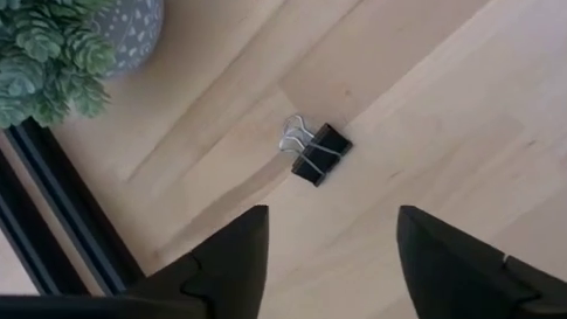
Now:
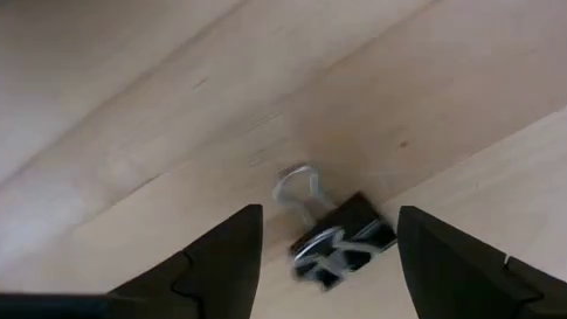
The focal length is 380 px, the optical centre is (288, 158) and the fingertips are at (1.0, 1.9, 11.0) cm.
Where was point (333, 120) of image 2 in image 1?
[307, 87]
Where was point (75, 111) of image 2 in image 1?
[179, 111]
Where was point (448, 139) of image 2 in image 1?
[370, 84]
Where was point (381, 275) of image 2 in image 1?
[350, 173]
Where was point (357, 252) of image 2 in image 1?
[331, 156]
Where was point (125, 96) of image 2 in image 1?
[203, 97]
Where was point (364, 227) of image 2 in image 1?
[332, 142]
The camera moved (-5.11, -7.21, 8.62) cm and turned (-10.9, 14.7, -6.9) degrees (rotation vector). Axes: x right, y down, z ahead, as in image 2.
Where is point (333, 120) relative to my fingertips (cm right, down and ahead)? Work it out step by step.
In image 1: (307, 87)
Lens distortion: small
Corrected for the turn = (307, 87) rotated by (10.9, -14.7, 6.9) degrees = (220, 3)
Shift in y = 3 - 120 = -117 px
Pixels from centre = 3 - 158 = -155 px
Depth = (focal length * move down - pixels from centre * move ahead) / shift = (380 * (-7.21) - (-155) * 8.62) / (-117) = (-2739.8 - (-1336.1)) / (-117) = -1403.7 / (-117) = 12.0 cm
Right of the camera = (x - centre x) * depth / focal length = (333 - 288) * 12.0 / 380 = 1.4 cm
Down from the camera = (y - centre y) * depth / focal length = (120 - 158) * 12.0 / 380 = -1.2 cm
Offset = (right, down, depth) - fingertips = (1.4, -1.2, 12.0) - (1.0, 1.9, 11.0) = (0.4, -3.1, 1.0) cm
Is that point where the fingertips would close? no
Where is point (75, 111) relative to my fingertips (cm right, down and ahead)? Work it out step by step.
In image 1: (179, 111)
Lens distortion: small
Corrected for the turn = (179, 111) rotated by (10.9, -14.7, 6.9) degrees = (66, 2)
Shift in y = 2 - 111 = -109 px
Pixels from centre = 2 - 158 = -156 px
Depth = (focal length * move down - pixels from centre * move ahead) / shift = (380 * (-7.21) - (-156) * 8.62) / (-109) = (-2739.8 - (-1344.72)) / (-109) = -1395.08 / (-109) = 12.8 cm
Right of the camera = (x - centre x) * depth / focal length = (75 - 288) * 12.8 / 380 = -7.2 cm
Down from the camera = (y - centre y) * depth / focal length = (111 - 158) * 12.8 / 380 = -1.6 cm
Offset = (right, down, depth) - fingertips = (-7.2, -1.6, 12.8) - (1.0, 1.9, 11.0) = (-8.2, -3.5, 1.8) cm
Is that point where the fingertips would close? no
